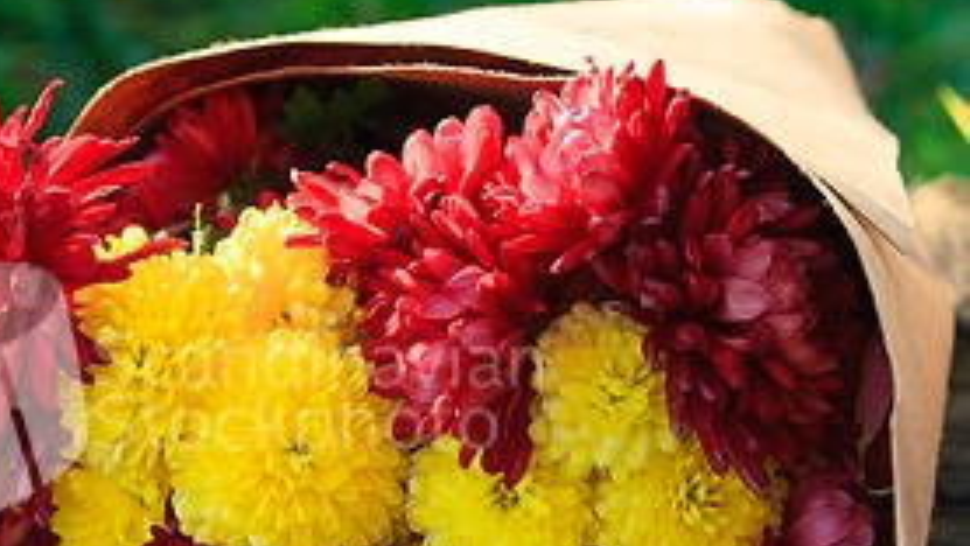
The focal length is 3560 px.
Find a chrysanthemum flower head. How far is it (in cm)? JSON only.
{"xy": [747, 320], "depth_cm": 87.0}
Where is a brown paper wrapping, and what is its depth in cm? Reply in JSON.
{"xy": [814, 138], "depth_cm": 94.0}
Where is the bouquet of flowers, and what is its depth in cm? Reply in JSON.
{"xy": [320, 460], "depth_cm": 90.7}
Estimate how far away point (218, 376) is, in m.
0.925
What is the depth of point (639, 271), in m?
0.876
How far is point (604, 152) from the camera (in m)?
0.880
